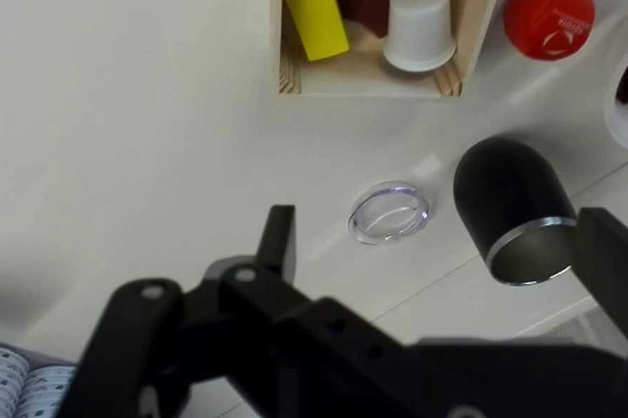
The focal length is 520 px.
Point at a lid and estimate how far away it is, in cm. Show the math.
Pixel: (389, 215)
Edges: (349, 225), (424, 199)
Apparent span = √((424 − 349)² + (225 − 199)²) = 79 px
Actual span ≈ 7.9 cm
Depth = focal length × actual span ÷ apparent span = 520 × 7.9 ÷ 79 = 52.0 cm
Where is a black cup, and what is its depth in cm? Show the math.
Pixel: (515, 208)
Edges: (481, 142), (550, 278)
Apparent span = √((550 − 481)² + (278 − 142)²) = 153 px
Actual span ≈ 12.6 cm
Depth = focal length × actual span ÷ apparent span = 520 × 12.6 ÷ 153 = 42.8 cm
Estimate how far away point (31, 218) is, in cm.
45.5
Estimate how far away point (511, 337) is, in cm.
73.2
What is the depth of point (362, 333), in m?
0.089
